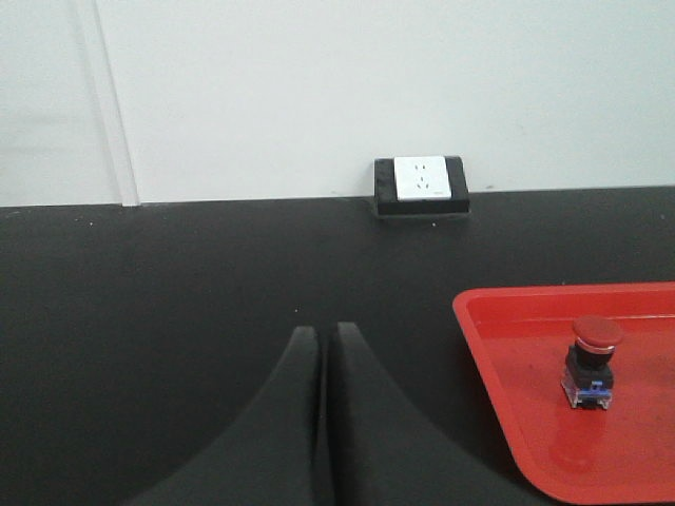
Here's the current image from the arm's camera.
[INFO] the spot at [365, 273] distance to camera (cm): 67
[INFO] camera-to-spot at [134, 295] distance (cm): 65
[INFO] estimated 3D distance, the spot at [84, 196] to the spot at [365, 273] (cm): 55
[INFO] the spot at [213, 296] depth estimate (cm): 64
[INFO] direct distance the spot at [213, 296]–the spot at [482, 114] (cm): 52
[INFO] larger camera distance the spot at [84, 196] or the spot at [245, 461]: spot at [84, 196]
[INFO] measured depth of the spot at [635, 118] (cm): 86
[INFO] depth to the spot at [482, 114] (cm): 85
